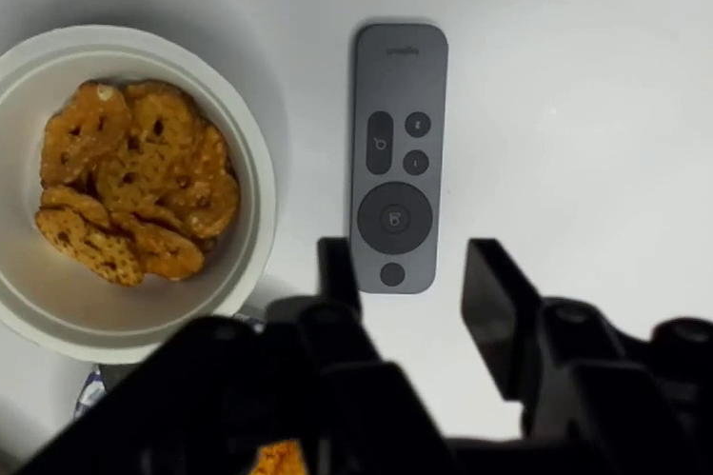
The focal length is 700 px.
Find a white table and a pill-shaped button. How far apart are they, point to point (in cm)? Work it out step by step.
White table: at (664, 148), depth ≈ 36.3 cm
Pill-shaped button: at (379, 143), depth ≈ 36.1 cm
Difference across the image ≈ 14.9 cm
Depth difference = 36.3 − 36.1 = 0.2 cm
Distance = √(difference across the image² + depth difference²) = √(14.9² + 0.2²) = 14.9 cm
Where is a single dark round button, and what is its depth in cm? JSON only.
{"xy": [393, 275], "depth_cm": 37.5}
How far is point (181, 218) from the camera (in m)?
0.343
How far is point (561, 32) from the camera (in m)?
0.352
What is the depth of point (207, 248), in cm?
36.1
